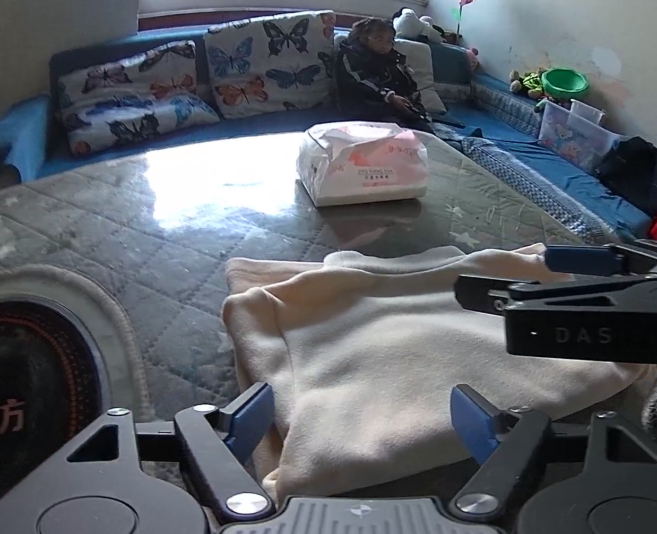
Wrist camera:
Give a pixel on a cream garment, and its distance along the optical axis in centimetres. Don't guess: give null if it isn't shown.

(413, 346), 21.4 cm

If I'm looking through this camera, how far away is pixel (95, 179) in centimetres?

39.0 cm

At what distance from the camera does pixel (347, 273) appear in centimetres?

25.3 cm

